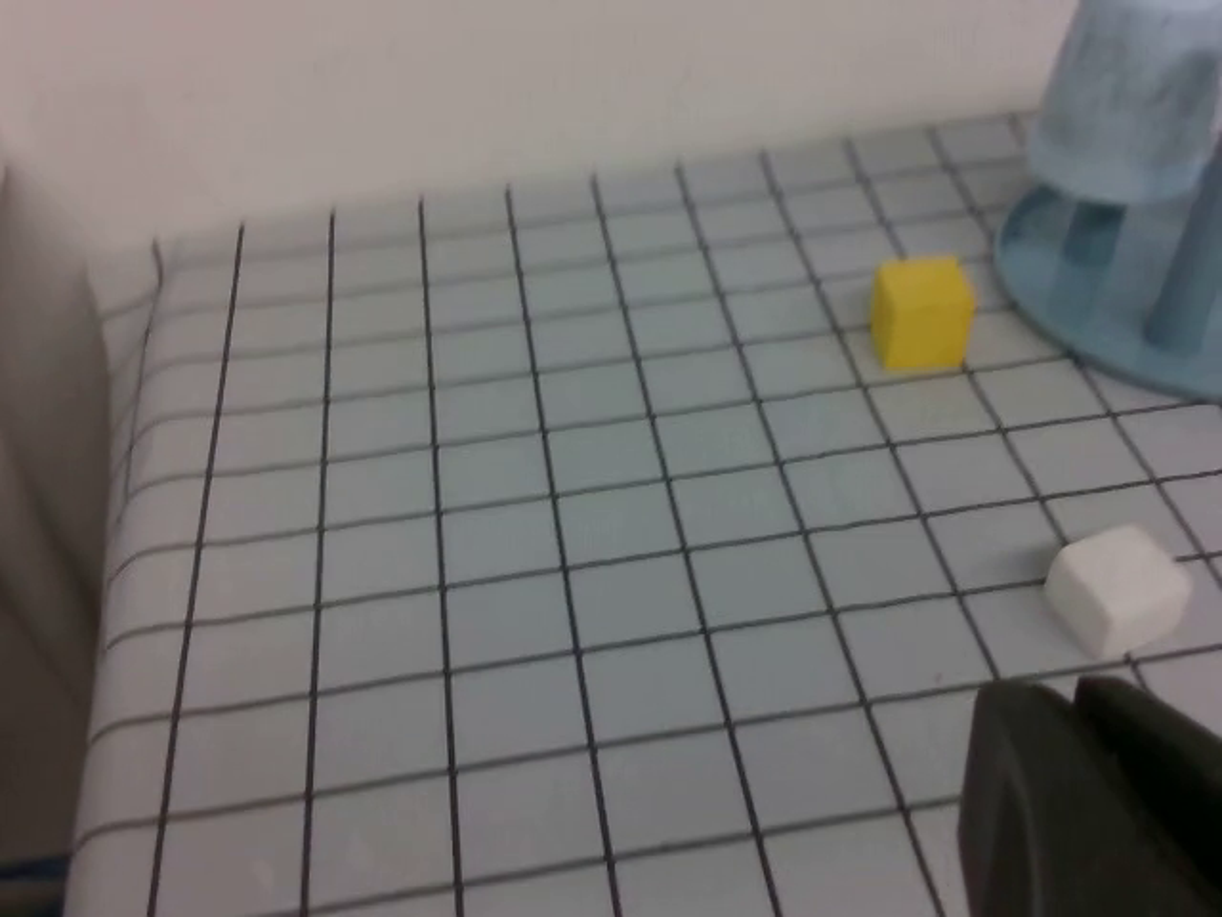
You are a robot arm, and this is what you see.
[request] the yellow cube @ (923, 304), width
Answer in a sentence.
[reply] The estimated width of the yellow cube @ (923, 304) is 0.046 m.
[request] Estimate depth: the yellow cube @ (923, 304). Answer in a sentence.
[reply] The depth of the yellow cube @ (923, 304) is 0.525 m.
